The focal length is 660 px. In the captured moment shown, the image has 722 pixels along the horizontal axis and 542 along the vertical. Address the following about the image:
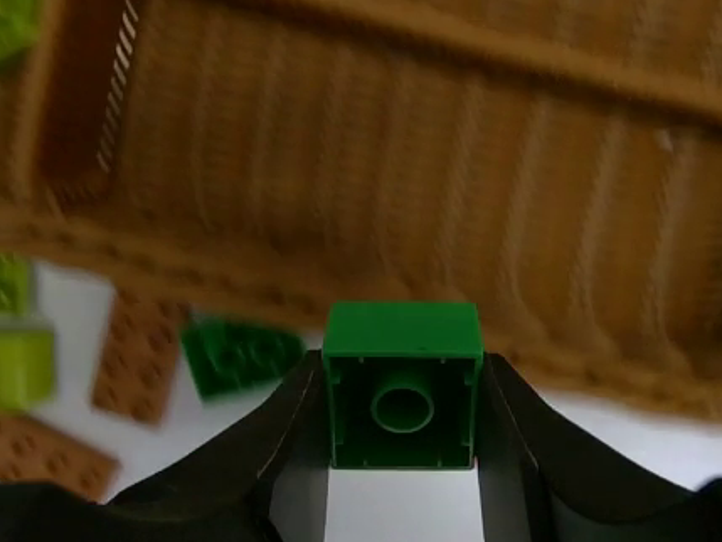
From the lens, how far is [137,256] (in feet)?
0.722

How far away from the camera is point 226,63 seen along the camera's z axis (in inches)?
10.22

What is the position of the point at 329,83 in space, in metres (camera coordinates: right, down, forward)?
(-0.012, -0.072, 0.257)

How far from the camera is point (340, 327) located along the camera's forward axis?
14.1 centimetres

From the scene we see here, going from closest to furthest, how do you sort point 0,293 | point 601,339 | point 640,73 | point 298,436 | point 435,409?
point 298,436, point 435,409, point 640,73, point 601,339, point 0,293

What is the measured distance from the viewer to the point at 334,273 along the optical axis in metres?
0.245

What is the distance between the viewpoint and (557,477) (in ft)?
0.252

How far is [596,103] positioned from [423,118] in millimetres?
67

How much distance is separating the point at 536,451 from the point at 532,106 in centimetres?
19.0

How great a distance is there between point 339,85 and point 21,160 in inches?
4.44

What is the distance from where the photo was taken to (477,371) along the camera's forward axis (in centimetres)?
13.1

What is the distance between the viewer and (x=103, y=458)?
292mm

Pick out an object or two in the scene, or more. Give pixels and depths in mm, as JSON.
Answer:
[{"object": "dark green lego", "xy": [401, 386], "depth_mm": 131}, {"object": "wicker tray", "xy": [631, 379], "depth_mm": 208}]

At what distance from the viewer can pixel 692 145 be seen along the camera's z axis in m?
0.245

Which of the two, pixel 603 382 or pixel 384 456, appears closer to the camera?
pixel 384 456

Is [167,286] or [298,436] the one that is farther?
[167,286]

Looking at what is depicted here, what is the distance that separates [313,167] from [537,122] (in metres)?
0.089

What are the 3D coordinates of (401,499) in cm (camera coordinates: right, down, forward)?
(1.8, 9.9, 28.5)
